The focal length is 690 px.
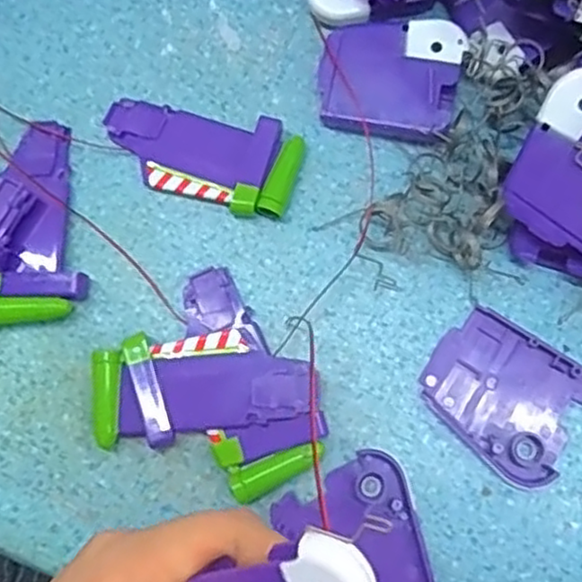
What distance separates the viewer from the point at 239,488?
27.1cm

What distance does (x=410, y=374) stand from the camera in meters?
0.284

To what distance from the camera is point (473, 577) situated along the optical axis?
0.876ft

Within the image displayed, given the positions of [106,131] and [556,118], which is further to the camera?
[106,131]

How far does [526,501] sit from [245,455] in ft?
0.364

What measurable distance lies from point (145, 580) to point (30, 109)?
22.0 cm

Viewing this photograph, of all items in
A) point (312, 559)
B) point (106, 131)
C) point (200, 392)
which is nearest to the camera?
point (312, 559)

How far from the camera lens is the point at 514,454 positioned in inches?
10.67

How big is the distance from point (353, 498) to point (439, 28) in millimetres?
199

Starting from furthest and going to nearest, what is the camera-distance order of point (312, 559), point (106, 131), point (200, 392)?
point (106, 131) → point (200, 392) → point (312, 559)

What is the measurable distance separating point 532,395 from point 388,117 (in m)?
0.130

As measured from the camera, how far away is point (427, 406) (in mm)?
280

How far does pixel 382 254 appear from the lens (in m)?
0.294

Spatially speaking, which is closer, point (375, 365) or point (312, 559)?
point (312, 559)

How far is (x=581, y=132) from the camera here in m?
0.253

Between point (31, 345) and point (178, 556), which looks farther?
point (31, 345)

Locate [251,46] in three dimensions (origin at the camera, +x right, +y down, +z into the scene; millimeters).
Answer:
(-19, -115, 319)

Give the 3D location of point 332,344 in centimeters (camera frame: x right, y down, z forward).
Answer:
(1.8, 2.2, 28.9)

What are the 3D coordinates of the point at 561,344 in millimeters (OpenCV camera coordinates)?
(112, 22, 280)

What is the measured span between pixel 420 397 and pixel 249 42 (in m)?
0.180

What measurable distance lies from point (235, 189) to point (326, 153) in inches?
1.78

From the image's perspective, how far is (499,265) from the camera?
0.289 m

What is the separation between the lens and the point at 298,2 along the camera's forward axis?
0.321 metres
